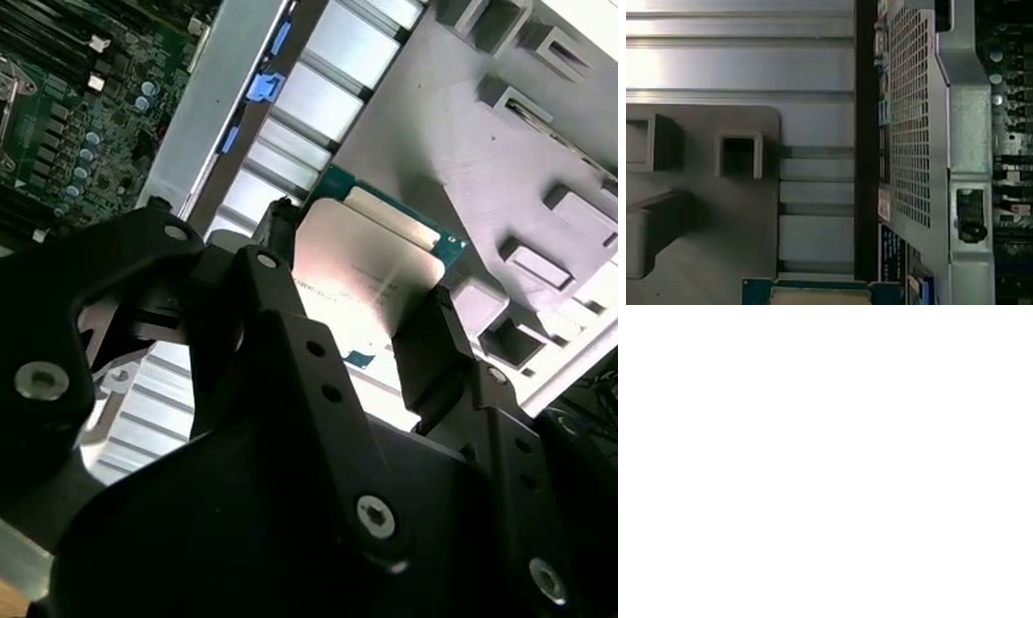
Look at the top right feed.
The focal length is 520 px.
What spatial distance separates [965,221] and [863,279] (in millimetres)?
163

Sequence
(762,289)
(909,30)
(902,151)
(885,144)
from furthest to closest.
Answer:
(885,144) → (902,151) → (909,30) → (762,289)

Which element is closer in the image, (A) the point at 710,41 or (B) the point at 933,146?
(B) the point at 933,146

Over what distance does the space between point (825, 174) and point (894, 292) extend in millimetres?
219

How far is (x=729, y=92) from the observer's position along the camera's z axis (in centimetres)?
36.9

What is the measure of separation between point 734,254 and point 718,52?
14.5 cm

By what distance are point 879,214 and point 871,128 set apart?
5.7cm

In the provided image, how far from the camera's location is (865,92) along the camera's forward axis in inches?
14.09

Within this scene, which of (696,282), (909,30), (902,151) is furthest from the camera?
(696,282)

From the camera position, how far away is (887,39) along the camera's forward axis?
328 mm

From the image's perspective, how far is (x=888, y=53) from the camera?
1.057 feet

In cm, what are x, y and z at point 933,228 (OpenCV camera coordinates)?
(4.2, 3.1, 23.0)

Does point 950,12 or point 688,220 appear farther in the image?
point 688,220

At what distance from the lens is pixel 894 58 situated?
30.9cm

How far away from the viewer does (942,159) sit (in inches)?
8.47

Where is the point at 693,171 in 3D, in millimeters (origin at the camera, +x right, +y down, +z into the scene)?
(-96, 14, 362)

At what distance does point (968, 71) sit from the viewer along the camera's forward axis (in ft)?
0.70

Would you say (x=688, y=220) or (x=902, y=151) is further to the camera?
(x=688, y=220)

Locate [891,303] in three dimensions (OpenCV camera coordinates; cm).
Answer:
(1.7, 4.2, 15.6)

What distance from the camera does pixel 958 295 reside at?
0.683 ft

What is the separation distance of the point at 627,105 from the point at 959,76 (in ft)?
0.81

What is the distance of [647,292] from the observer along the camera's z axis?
1.177ft

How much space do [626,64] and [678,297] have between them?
171mm
